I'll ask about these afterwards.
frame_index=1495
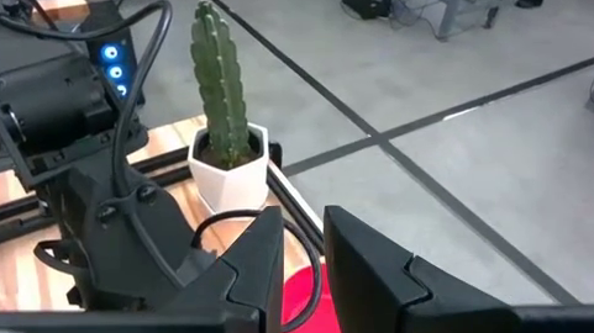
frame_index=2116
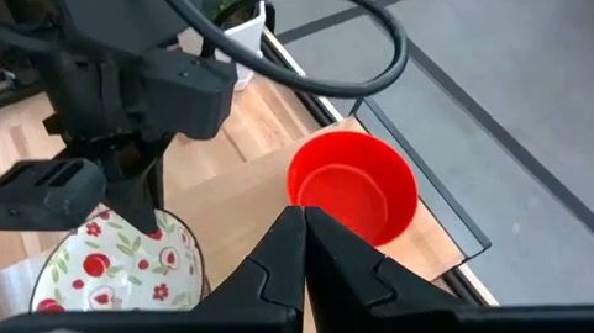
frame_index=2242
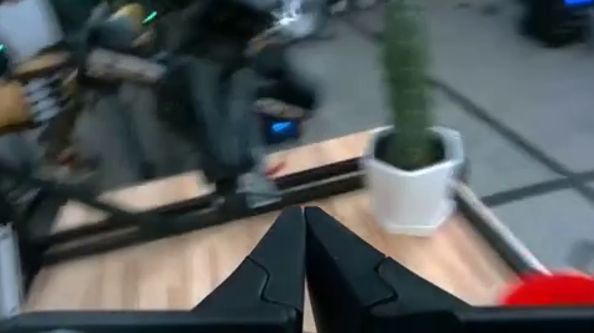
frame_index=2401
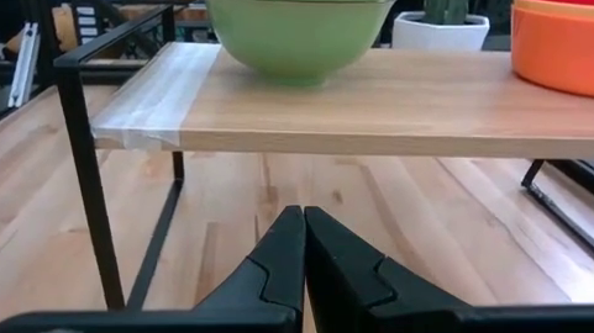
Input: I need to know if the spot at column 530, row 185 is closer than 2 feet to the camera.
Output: yep
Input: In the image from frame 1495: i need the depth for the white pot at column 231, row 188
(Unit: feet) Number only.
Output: 2.1
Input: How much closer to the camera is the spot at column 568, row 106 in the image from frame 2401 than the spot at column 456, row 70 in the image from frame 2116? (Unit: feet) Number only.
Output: 5.8
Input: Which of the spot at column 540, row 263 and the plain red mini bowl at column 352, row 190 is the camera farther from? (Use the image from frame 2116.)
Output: spot at column 540, row 263
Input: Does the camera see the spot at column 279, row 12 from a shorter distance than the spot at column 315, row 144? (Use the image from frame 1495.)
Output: nope
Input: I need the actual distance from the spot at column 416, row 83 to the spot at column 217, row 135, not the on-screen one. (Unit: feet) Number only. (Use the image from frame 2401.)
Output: 0.5
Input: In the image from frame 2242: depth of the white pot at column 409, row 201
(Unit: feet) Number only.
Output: 2.0
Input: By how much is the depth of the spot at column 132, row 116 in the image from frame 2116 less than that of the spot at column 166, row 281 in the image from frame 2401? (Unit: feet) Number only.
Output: 0.3
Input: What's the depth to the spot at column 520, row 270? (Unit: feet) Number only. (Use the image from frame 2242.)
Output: 1.9
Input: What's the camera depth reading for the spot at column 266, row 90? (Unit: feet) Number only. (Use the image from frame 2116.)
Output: 2.2
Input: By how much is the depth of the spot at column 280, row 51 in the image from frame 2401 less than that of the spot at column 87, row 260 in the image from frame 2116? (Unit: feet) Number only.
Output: 0.3
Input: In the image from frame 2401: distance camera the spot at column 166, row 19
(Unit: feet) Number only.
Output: 1.1
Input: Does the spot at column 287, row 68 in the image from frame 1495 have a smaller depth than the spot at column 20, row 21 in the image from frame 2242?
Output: nope
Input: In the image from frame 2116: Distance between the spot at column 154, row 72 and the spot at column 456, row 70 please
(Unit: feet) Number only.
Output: 6.6
